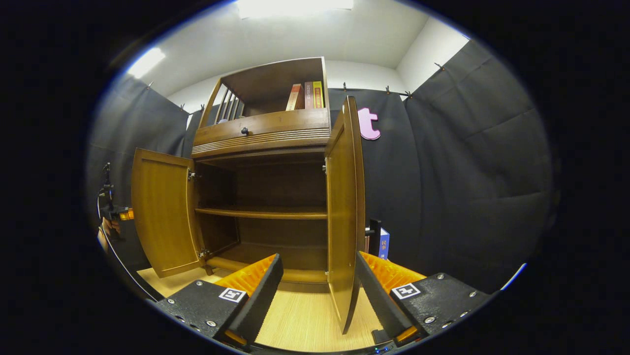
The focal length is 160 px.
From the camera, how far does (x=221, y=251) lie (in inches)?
24.22

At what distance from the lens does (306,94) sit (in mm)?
662

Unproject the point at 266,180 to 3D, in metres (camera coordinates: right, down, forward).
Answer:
(-0.260, -0.006, 0.797)

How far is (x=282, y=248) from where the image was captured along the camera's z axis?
2.478 ft

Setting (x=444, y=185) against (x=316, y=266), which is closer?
(x=316, y=266)

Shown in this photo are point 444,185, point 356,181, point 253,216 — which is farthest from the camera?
point 444,185

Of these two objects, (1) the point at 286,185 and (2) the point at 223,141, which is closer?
(2) the point at 223,141

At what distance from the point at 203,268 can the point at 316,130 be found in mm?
927

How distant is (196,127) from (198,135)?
95.4 centimetres

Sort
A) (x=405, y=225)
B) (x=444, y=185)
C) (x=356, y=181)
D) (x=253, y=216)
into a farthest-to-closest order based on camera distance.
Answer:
1. (x=405, y=225)
2. (x=444, y=185)
3. (x=253, y=216)
4. (x=356, y=181)

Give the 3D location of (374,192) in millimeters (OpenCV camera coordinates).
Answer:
(379, 84, 977)

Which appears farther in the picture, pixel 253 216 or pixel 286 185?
pixel 286 185

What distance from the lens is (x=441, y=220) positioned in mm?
740

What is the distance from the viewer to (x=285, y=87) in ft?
2.64

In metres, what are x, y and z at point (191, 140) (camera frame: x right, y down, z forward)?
(-1.191, -0.436, 1.105)

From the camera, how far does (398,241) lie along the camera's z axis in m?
0.91

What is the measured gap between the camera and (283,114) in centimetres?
51.0

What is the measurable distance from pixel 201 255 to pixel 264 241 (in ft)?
1.25

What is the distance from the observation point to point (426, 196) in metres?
0.89

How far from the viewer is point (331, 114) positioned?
41.67 inches

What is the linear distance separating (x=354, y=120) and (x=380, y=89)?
1.36m

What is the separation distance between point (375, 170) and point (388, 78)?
176.7 centimetres

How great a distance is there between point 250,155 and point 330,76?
6.309 ft
